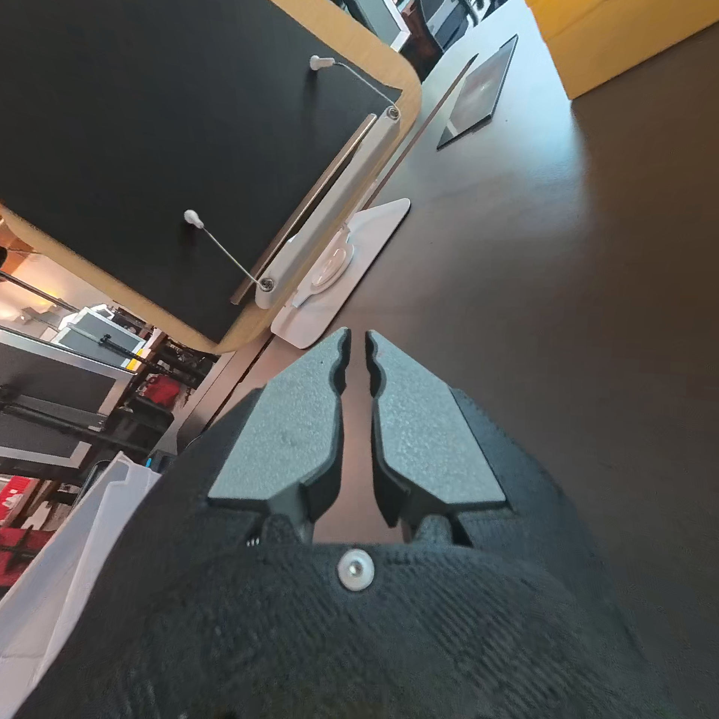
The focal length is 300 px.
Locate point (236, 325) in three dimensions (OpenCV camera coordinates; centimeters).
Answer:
(-10.3, -2.8, 25.3)

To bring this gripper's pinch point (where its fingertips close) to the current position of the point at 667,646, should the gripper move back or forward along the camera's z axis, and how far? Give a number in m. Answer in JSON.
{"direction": "back", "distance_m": 0.065}

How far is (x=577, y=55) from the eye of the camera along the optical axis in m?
0.23

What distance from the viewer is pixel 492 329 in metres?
0.19

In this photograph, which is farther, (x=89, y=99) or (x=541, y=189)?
(x=89, y=99)

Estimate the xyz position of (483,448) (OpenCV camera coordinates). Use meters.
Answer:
(0.031, 0.022, 0.076)

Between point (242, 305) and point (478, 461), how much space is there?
23.1 centimetres

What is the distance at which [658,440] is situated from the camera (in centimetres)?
11.2

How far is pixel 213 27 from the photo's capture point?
0.27 m

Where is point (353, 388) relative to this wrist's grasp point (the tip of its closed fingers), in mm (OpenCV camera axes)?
(-5, 38, 98)

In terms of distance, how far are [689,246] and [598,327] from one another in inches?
2.01

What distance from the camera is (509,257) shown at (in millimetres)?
210

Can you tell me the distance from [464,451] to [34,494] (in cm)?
293.5

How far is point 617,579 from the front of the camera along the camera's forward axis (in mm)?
100

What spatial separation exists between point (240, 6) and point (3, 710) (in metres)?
0.60

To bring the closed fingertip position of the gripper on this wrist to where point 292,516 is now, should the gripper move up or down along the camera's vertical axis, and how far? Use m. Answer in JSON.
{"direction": "down", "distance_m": 0.050}

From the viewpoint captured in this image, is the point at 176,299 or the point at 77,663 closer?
the point at 77,663

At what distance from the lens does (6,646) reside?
24.6cm

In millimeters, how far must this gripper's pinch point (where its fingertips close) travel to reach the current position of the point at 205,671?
127

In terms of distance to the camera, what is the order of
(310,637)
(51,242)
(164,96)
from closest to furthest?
1. (310,637)
2. (51,242)
3. (164,96)

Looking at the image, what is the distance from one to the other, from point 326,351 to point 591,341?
0.13 meters

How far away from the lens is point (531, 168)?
0.24 metres

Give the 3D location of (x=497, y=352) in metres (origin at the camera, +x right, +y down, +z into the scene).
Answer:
(0.081, -0.004, 0.177)

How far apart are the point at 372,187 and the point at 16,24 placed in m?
0.39

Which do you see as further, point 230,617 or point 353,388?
point 353,388

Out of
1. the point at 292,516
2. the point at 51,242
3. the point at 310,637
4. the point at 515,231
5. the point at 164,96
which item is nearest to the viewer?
the point at 310,637

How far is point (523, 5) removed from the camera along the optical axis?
46.3cm
